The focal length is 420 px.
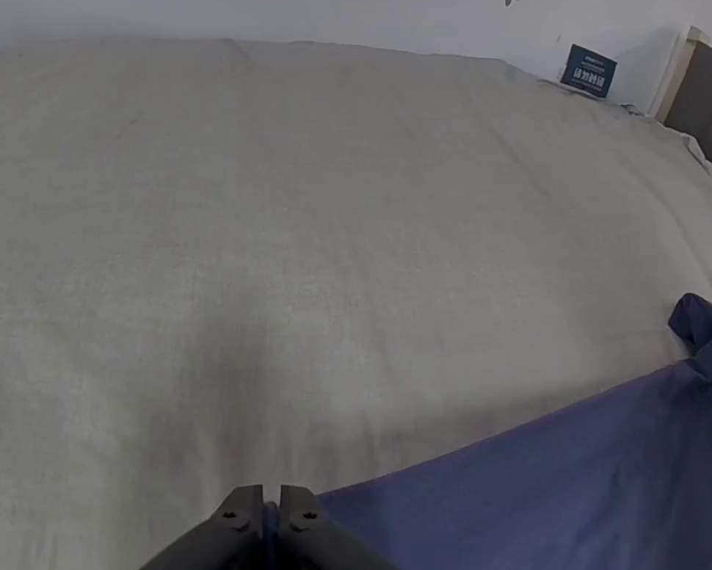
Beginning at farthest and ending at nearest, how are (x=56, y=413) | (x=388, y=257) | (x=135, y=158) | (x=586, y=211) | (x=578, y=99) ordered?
(x=578, y=99)
(x=586, y=211)
(x=135, y=158)
(x=388, y=257)
(x=56, y=413)

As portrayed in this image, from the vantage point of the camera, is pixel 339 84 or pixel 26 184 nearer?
pixel 26 184

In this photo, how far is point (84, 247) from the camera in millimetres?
258

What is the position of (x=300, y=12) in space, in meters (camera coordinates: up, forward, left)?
(0.588, 0.772, 0.092)

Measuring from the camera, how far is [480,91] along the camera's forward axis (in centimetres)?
67.3

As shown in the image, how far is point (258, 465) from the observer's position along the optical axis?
0.19m

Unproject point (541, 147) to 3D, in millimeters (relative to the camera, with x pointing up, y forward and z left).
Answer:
(193, 544, -268)

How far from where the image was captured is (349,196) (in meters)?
0.36

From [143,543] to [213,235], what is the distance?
21.2 cm

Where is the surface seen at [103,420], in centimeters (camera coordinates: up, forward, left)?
(-7.2, 18.3, 13.0)

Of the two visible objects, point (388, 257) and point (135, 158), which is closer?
point (388, 257)

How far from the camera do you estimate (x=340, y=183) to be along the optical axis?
368 mm

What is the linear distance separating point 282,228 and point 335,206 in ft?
0.18

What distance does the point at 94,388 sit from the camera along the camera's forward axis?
192 mm

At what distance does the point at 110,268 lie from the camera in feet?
0.82

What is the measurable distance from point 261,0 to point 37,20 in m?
0.52

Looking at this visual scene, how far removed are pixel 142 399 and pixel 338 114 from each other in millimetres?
397

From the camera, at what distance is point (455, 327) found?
0.28m

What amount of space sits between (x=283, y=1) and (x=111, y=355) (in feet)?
2.76

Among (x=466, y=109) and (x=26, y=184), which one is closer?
(x=26, y=184)

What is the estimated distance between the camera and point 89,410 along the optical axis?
7.23 inches

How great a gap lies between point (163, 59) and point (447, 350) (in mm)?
625

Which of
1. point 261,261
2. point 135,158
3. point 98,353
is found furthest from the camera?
point 135,158
